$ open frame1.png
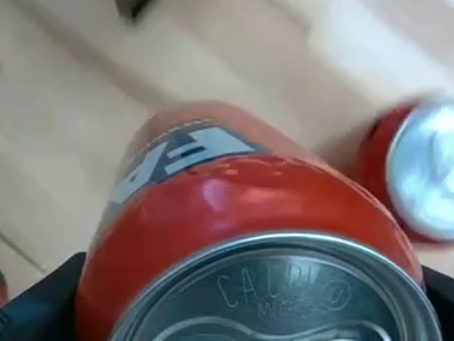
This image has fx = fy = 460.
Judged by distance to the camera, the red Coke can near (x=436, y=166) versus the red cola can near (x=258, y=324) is farther.
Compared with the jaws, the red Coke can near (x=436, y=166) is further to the right in the image.
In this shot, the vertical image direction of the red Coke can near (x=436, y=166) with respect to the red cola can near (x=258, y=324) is up.
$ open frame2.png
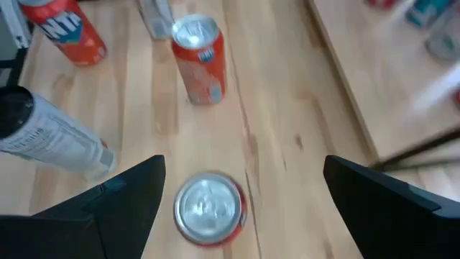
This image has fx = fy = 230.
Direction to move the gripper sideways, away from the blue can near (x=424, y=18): left.
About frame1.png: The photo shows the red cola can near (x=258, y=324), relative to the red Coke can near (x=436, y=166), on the left.
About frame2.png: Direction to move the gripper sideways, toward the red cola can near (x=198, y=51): left.
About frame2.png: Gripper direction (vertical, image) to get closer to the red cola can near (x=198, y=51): up.
